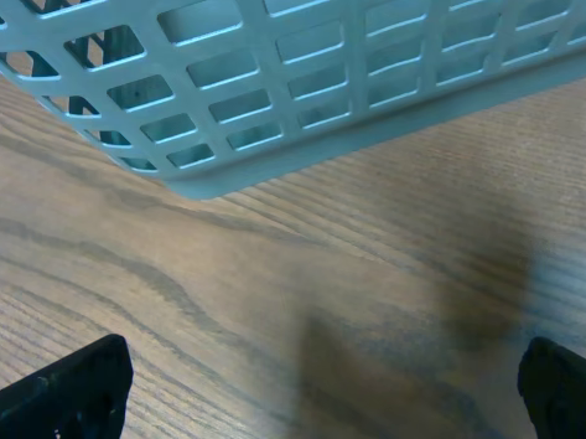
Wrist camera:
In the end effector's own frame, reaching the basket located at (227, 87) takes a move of 3.8 centimeters to the left, 4.8 centimeters up and 9.8 centimeters forward.
